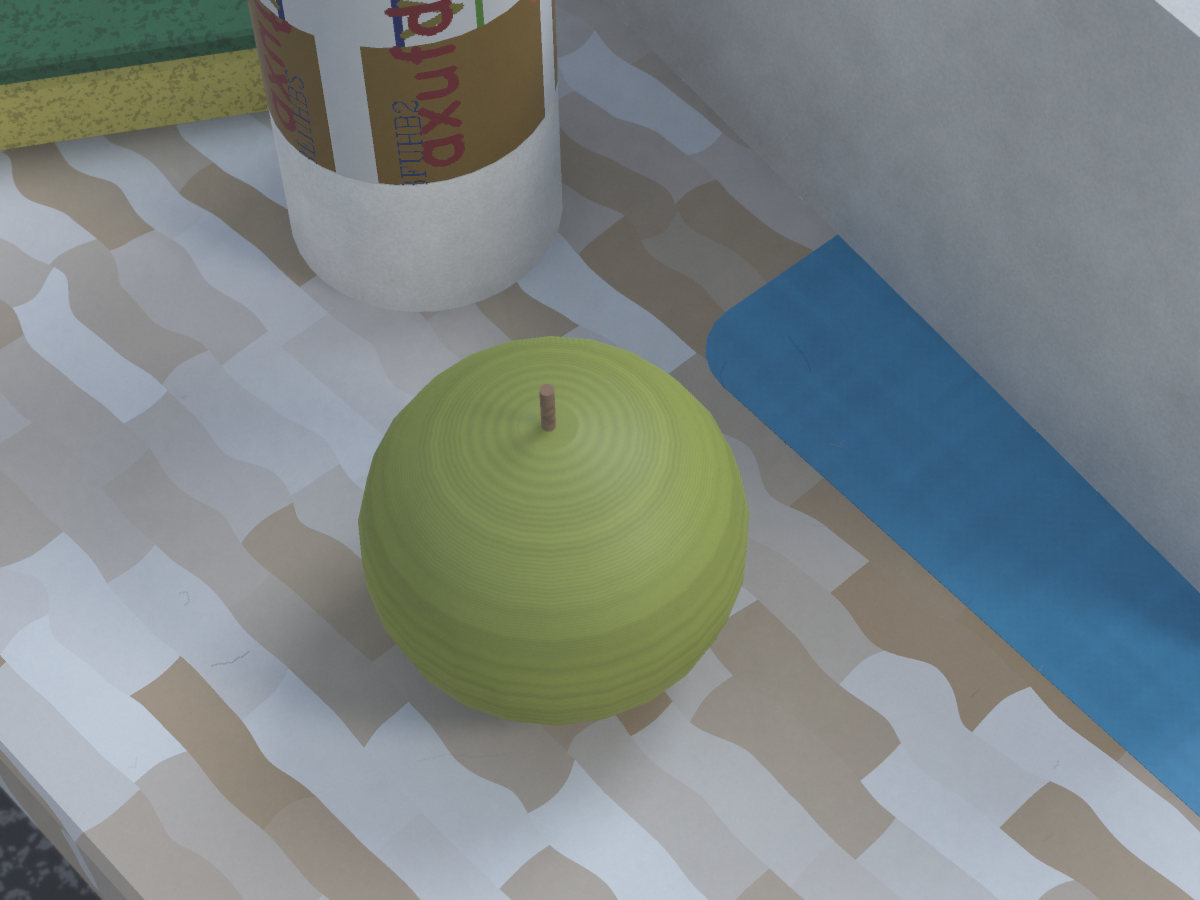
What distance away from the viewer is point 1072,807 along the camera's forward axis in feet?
1.340

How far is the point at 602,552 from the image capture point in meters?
0.372

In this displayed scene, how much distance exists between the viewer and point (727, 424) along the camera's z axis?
18.06 inches

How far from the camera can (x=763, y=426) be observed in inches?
18.05

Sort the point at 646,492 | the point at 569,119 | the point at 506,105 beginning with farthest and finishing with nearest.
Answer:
the point at 569,119, the point at 506,105, the point at 646,492

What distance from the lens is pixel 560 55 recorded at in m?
0.520

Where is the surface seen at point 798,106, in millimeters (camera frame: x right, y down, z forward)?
(42, -73, 474)

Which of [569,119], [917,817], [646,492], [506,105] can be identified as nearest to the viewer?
[646,492]

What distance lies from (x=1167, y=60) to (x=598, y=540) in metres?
0.121

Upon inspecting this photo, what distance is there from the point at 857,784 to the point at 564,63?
0.632 feet

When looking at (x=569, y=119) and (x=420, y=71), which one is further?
(x=569, y=119)

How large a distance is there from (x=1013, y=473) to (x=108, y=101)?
21.4 centimetres

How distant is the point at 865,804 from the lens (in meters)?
0.409

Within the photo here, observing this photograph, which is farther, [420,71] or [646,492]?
[420,71]

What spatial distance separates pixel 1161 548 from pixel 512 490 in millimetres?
140

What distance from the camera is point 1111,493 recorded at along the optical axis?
444 millimetres

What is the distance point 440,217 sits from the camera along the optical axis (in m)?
0.453

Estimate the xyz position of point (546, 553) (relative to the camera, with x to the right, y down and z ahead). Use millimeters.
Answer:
(-9, 17, 371)

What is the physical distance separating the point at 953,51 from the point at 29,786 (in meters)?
0.218

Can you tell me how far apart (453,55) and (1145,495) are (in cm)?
15.7

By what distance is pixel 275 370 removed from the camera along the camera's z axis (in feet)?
1.536

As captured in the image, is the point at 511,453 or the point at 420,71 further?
the point at 420,71

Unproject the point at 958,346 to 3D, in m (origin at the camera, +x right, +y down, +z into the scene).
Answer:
(0.075, -0.022, 0.467)
